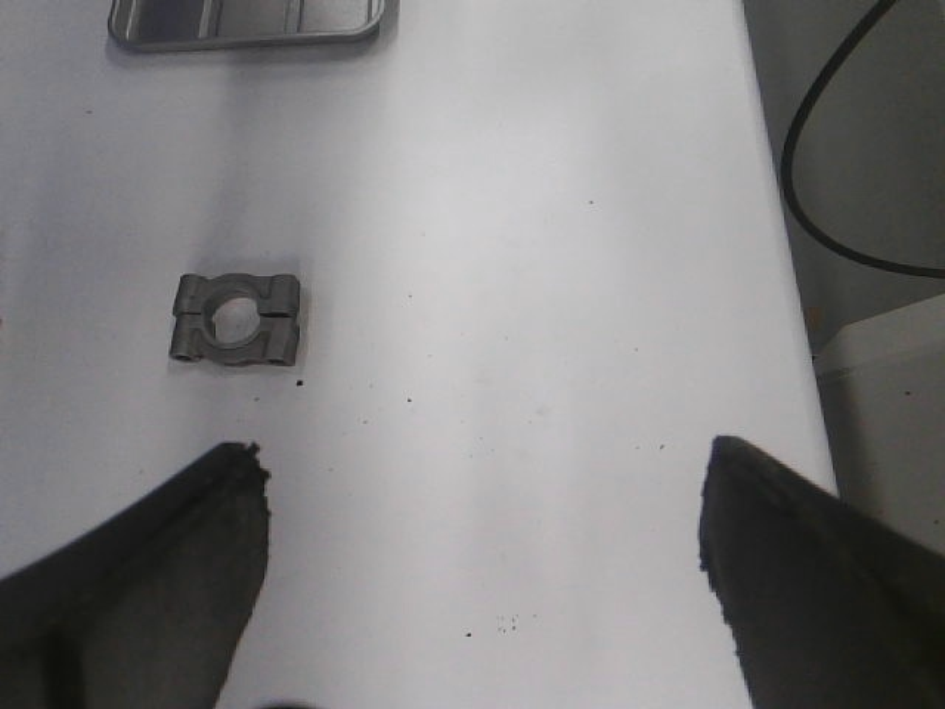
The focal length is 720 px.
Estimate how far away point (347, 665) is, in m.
0.270
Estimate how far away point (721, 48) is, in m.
0.360
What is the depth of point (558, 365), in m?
0.306
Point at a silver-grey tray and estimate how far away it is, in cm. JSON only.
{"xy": [145, 25], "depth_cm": 39.3}
